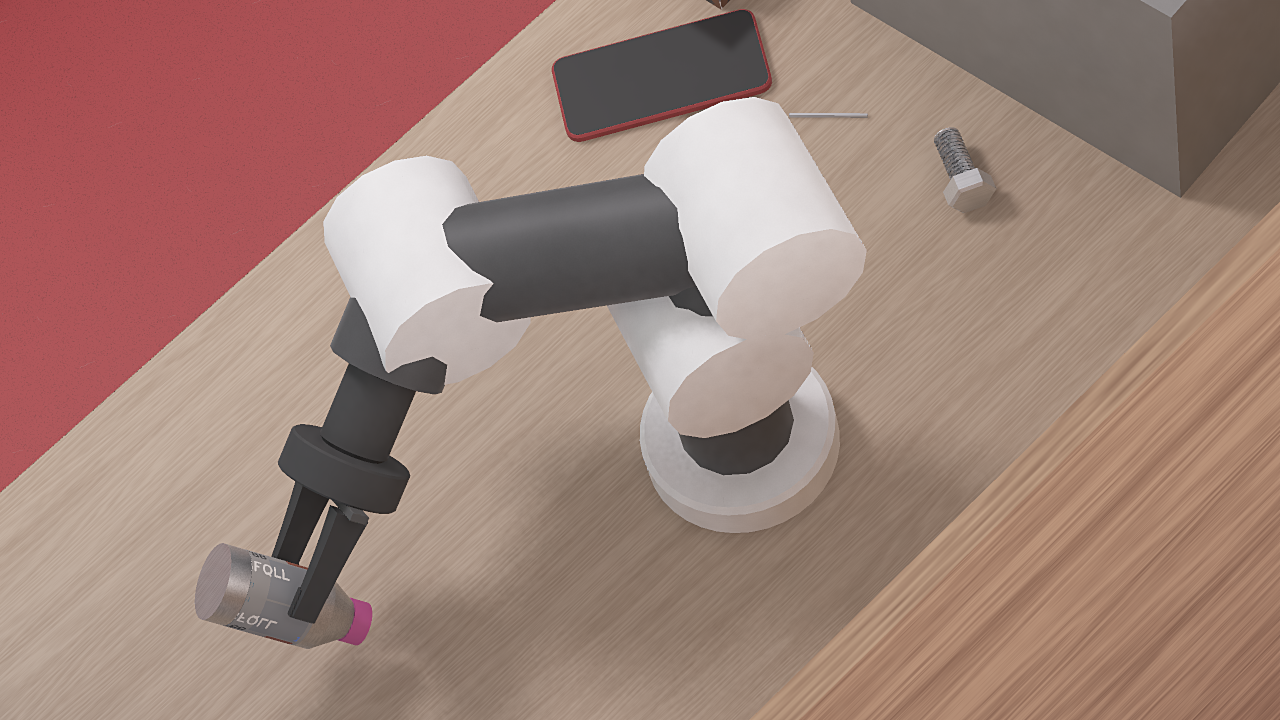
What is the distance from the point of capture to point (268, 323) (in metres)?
2.413

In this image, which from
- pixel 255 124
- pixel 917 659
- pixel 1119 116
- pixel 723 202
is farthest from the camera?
pixel 255 124

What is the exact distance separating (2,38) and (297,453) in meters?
1.444

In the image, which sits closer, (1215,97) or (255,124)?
(1215,97)

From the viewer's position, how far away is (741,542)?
226.1cm

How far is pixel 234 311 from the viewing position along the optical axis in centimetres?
242.4

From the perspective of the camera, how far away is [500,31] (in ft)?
11.060

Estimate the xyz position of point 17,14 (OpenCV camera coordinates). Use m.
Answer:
(-0.655, -0.363, 3.489)

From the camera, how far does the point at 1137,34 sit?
2196mm

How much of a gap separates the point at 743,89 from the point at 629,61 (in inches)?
3.62

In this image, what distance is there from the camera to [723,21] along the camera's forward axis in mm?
2467

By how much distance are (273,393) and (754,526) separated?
1.233ft

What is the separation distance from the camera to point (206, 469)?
2.361 m

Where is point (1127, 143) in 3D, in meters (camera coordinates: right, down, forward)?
(0.342, -0.152, 2.328)

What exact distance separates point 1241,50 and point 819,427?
39.0 cm

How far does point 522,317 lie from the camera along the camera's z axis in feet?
7.016

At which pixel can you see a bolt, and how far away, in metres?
(962, 173), 2.339 metres

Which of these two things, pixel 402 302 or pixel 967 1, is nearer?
pixel 402 302
